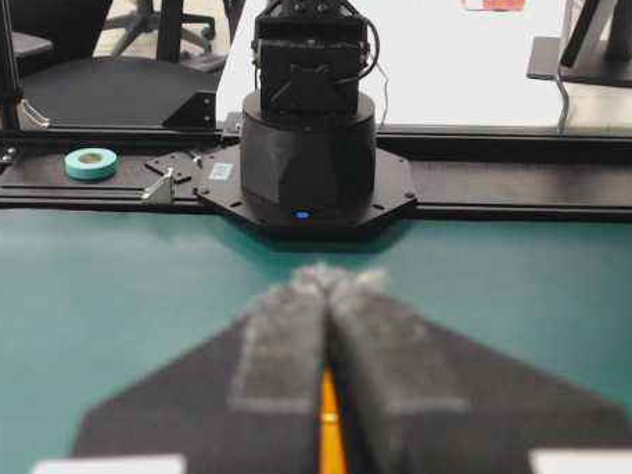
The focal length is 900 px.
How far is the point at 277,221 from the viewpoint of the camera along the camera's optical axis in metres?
0.75

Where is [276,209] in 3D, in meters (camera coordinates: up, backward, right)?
(0.023, -0.770, -0.034)

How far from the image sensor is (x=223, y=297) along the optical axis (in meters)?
0.69

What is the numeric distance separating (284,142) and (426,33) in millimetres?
648

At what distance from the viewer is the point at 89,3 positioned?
1801 millimetres

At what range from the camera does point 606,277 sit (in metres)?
0.73

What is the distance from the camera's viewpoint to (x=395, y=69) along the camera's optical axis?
116.9 cm

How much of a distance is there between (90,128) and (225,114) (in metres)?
0.15

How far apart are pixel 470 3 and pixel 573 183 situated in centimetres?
66.7

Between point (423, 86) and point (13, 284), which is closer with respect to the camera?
point (13, 284)

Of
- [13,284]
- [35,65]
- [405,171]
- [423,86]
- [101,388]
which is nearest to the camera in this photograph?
[101,388]

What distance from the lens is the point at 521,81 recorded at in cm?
113.9

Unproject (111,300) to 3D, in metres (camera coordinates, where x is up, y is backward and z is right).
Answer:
(-0.049, -0.690, -0.158)

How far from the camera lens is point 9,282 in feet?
2.34

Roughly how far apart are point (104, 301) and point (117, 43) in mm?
2620

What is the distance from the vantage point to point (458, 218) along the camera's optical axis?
816mm

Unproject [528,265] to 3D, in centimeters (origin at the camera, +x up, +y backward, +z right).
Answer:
(-2.3, -74.1, 17.3)

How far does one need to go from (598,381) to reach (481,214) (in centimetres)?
24.1

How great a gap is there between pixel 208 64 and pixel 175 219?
2080mm

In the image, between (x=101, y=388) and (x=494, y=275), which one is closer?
(x=101, y=388)

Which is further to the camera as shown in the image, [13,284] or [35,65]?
[35,65]

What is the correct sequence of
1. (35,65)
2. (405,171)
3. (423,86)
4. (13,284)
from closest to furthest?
(13,284)
(405,171)
(423,86)
(35,65)

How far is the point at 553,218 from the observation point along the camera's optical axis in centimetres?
81.1
